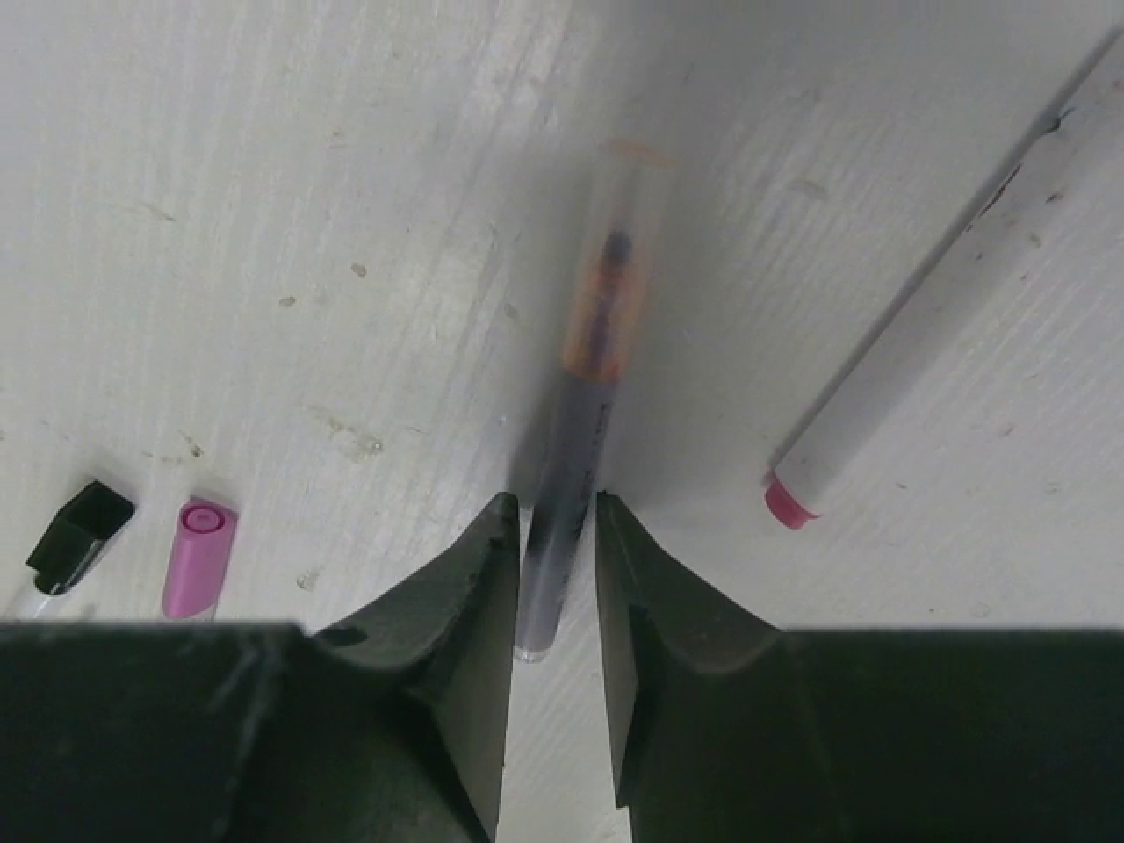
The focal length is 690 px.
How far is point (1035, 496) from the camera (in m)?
0.138
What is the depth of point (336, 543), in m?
0.164
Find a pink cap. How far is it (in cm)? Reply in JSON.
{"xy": [204, 536], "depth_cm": 15.5}
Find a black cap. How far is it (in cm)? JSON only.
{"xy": [72, 545], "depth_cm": 15.6}
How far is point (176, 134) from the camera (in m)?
0.117
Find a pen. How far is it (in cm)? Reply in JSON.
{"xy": [634, 174], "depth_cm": 11.4}
